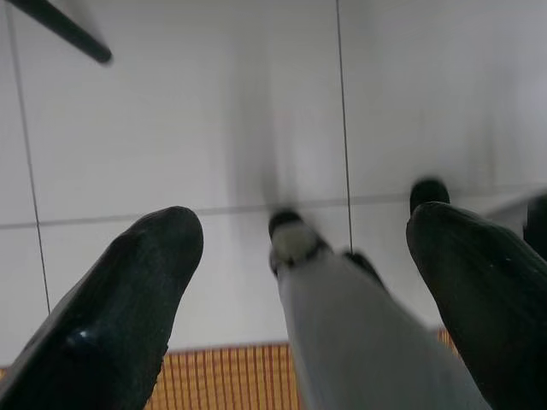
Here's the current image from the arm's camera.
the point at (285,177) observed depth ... 634 mm.
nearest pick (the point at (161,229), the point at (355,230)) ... The point at (161,229).
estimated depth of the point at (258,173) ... 632 mm.
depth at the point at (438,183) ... 633 mm.
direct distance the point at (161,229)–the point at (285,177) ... 557 mm.
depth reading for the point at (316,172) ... 634 mm.
